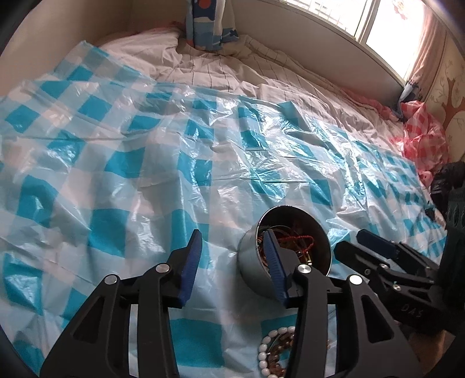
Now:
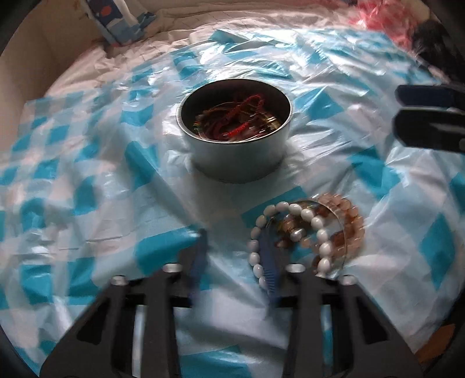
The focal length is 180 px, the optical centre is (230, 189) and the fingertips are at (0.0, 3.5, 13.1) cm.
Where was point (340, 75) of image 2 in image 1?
[366, 223]
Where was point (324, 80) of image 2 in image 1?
[352, 221]
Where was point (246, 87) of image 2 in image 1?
[305, 220]
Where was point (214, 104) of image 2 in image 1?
[276, 222]
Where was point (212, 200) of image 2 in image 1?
[243, 305]
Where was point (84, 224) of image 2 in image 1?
[103, 262]
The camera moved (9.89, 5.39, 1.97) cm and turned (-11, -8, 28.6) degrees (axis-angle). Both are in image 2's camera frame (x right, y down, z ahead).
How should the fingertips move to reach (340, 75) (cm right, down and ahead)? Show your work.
Same point in image 1: (366, 223)
Lens distortion: too large to triangulate
Depth by eye: about 18.8 cm
Right of the camera: about 16.2 cm
Down from the camera: about -16.9 cm
Offset = (right, down, depth) - fingertips = (16.2, -16.9, 18.8) - (0.0, 3.5, 13.1) = (16.2, -20.4, 5.7) cm
Between the fingers? no
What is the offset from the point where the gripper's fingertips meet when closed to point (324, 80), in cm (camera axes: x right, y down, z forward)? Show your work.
Same point in image 1: (352, 221)
Lens distortion: too large to triangulate
Depth by eye: about 20.3 cm
Right of the camera: about 13.8 cm
Down from the camera: about -16.1 cm
Offset = (right, down, depth) - fingertips = (13.8, -16.1, 20.3) - (0.0, 3.5, 13.1) = (13.8, -19.6, 7.2) cm
Between the fingers? no
